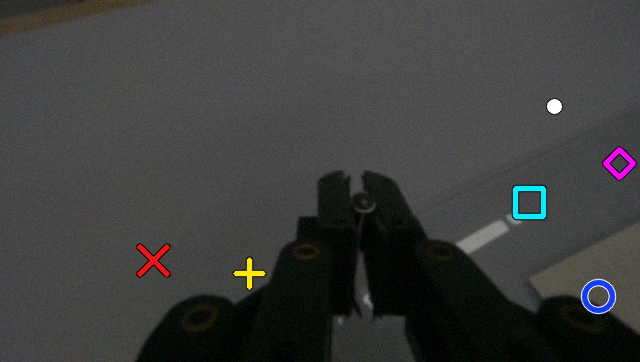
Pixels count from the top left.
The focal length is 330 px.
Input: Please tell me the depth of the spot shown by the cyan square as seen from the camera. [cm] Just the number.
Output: 15.6
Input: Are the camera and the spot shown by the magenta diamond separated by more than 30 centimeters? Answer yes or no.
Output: no
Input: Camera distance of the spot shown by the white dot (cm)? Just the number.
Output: 19.0
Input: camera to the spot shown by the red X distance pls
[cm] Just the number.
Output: 13.9
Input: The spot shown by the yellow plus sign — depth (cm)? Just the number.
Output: 13.7
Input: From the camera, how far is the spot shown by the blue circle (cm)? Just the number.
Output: 13.2
